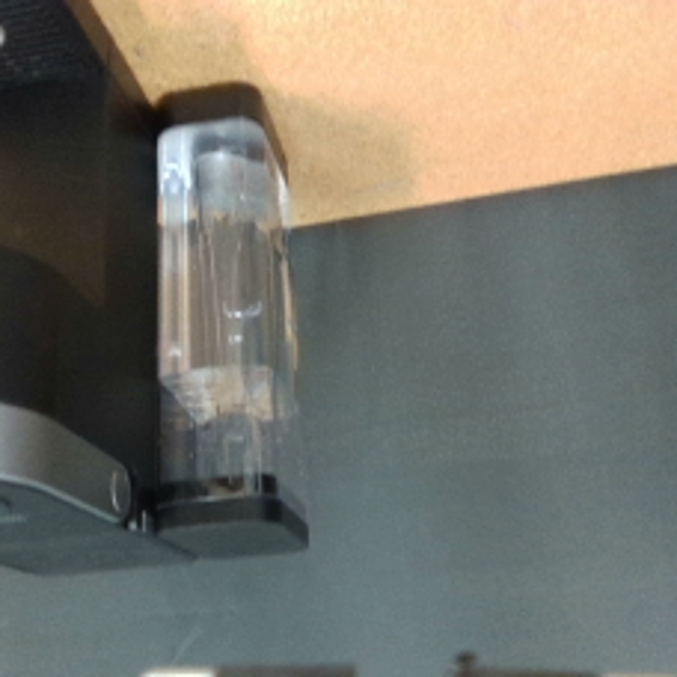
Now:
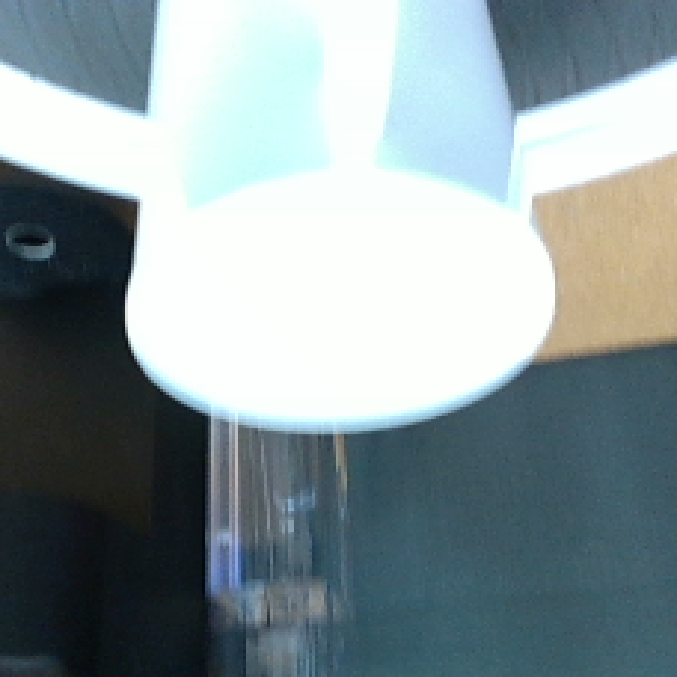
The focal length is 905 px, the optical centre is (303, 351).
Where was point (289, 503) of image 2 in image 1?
[237, 302]
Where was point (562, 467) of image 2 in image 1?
[499, 295]
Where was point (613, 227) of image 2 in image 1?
[553, 40]
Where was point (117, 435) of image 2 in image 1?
[69, 222]
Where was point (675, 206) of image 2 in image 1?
[612, 18]
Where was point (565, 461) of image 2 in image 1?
[502, 289]
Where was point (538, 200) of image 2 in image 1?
[482, 5]
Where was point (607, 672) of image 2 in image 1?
[533, 475]
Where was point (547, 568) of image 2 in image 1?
[482, 386]
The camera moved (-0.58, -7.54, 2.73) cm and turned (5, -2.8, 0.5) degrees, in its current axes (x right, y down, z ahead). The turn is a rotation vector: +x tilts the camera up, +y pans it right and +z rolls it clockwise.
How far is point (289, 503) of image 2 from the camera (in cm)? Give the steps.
Match in image 1: (237, 302)
Lens distortion: small
Without the rotation = (237, 302) rotated by (-5, 2.8, -0.5) degrees = (281, 381)
Parallax in y = 381 - 503 = -122 px
Pixels from centre = 381 - 351 = 30 px
Depth = (focal length × move down - pixels from centre × move ahead) / parallax = (905 × (-7.54) - 30 × 2.73) / (-122) = (-6823.7 - 81.9) / (-122) = -6905.6 / (-122) = 56.6 cm
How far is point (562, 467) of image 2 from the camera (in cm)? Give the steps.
Match in image 1: (499, 295)
Lens distortion: small
Without the rotation = (499, 295) rotated by (-5, 2.8, -0.5) degrees = (545, 372)
Parallax in y = 372 - 467 = -95 px
Pixels from centre = 372 - 351 = 21 px
Depth = (focal length × move down - pixels from centre × move ahead) / parallax = (905 × (-7.54) - 21 × 2.73) / (-95) = (-6823.7 - 57.33) / (-95) = -6881.03 / (-95) = 72.4 cm
